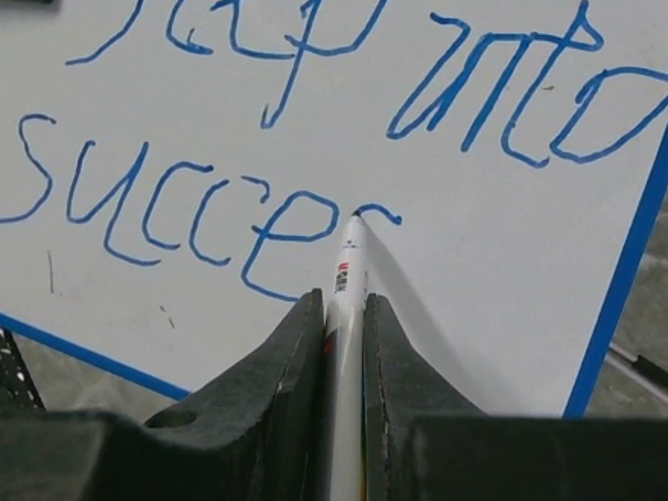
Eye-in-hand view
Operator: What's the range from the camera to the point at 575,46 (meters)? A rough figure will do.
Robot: 0.17 meters.
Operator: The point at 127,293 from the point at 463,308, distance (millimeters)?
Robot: 129 millimeters.
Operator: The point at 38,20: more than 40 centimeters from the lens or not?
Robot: Nope.
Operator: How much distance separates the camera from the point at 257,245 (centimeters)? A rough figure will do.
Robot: 22 centimeters.
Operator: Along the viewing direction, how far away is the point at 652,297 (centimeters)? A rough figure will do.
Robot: 43 centimeters.
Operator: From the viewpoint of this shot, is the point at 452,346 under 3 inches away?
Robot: Nope.
